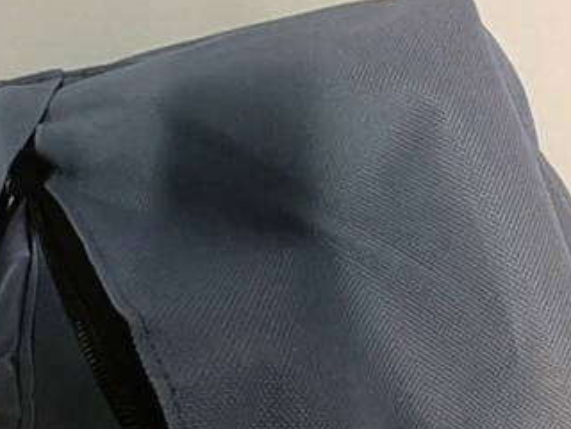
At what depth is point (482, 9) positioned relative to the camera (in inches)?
15.32

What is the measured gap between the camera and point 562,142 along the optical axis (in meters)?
0.348

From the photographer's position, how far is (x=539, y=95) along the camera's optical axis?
362 millimetres

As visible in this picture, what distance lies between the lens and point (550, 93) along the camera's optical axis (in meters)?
0.362

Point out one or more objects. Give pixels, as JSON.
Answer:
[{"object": "black zipper", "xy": [99, 369]}]

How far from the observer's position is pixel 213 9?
15.41 inches

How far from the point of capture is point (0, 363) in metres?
0.197

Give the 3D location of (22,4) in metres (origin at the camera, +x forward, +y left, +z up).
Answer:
(0.400, 0.189, 0.154)

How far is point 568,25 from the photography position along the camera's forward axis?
0.384 m

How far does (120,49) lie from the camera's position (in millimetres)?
380

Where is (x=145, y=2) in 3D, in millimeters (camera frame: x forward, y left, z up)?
(396, 93, 145)

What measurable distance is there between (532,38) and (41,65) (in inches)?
12.92
